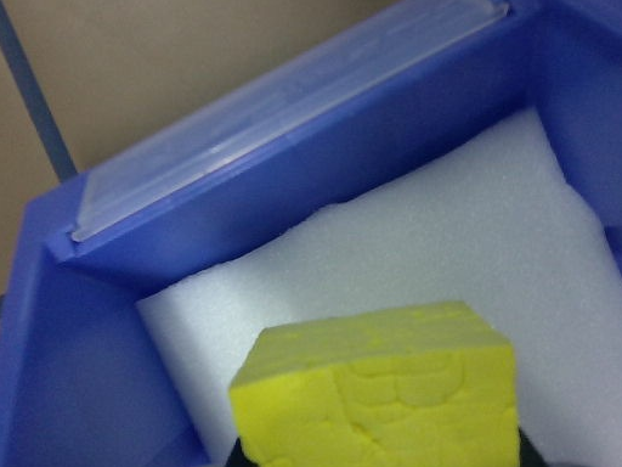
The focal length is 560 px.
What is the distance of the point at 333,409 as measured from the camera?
126mm

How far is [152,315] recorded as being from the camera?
9.56 inches

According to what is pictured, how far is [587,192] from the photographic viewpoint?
0.221 m

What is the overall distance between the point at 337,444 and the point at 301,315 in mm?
112

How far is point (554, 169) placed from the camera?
0.746ft

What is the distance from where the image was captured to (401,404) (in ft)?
0.410

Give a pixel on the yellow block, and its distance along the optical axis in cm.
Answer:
(382, 412), 12.5 cm

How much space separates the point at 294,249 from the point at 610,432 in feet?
0.459

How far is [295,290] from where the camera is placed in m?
0.239

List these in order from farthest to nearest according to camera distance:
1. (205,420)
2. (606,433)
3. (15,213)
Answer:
(15,213)
(205,420)
(606,433)

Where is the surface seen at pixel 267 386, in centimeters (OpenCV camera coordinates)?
(-1.0, 3.4, 12.7)

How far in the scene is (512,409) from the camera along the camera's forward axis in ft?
0.402

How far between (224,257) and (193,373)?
0.050 m

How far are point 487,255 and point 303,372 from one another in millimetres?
127

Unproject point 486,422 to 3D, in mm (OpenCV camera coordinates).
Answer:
(39, 42, 124)

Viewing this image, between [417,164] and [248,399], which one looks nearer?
[248,399]

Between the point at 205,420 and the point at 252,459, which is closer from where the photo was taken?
the point at 252,459

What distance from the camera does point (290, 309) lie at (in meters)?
0.238
